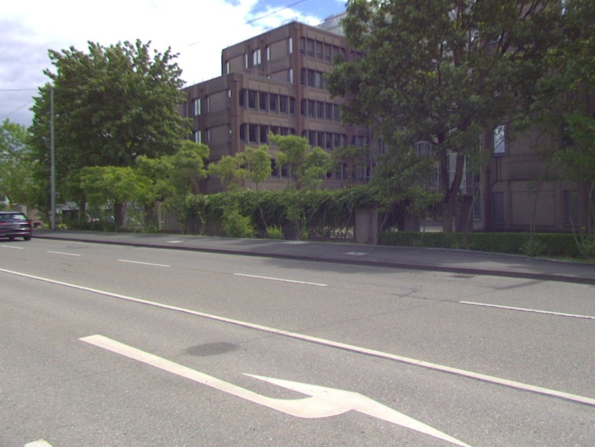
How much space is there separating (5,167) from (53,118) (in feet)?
39.2

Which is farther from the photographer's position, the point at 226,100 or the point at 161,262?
the point at 226,100

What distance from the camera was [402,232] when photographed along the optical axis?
22239 mm

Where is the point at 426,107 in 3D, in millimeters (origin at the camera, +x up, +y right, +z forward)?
(3449, 3973, 15338)

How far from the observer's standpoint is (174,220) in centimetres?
3501

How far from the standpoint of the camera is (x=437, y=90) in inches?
633

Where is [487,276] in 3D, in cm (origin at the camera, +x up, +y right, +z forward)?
(-114, 421, 1105)

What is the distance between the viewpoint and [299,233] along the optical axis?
2142cm

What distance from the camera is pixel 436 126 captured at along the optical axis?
16.9 m

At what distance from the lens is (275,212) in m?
25.1

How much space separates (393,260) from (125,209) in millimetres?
24607

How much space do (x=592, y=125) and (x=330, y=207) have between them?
1088 cm

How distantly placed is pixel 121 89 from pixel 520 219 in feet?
91.1

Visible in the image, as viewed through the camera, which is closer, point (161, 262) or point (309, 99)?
point (161, 262)

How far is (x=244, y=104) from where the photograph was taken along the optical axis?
51.6 metres

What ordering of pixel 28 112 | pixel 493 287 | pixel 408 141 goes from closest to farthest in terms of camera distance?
pixel 493 287 < pixel 408 141 < pixel 28 112

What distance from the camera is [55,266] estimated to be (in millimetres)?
15529

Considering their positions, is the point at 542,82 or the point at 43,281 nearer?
the point at 43,281

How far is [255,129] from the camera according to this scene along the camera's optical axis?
155 feet

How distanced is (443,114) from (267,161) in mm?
10486

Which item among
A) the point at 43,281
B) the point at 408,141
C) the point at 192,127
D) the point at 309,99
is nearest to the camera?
the point at 43,281

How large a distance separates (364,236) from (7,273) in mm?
12809

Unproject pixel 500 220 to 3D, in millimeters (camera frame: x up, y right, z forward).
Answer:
(136, 10949, 26863)
